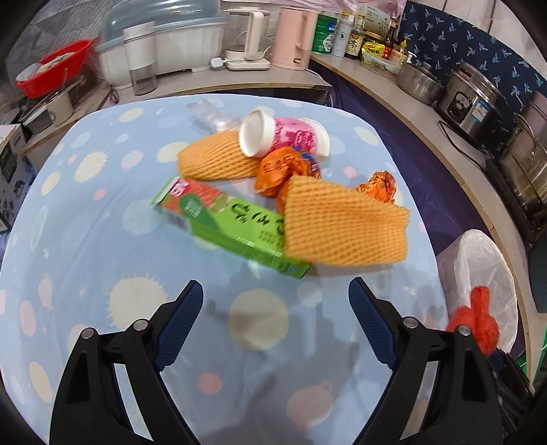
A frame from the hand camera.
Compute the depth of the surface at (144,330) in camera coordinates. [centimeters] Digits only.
6.4
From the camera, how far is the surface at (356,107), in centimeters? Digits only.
59.1
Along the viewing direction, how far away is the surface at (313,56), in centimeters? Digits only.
58.7
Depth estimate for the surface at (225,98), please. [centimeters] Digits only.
33.4
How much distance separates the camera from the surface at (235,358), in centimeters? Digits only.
14.1
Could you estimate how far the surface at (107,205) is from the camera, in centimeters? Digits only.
19.0
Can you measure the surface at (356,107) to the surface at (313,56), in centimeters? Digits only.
26.0
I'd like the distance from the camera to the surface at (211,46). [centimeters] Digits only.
43.7
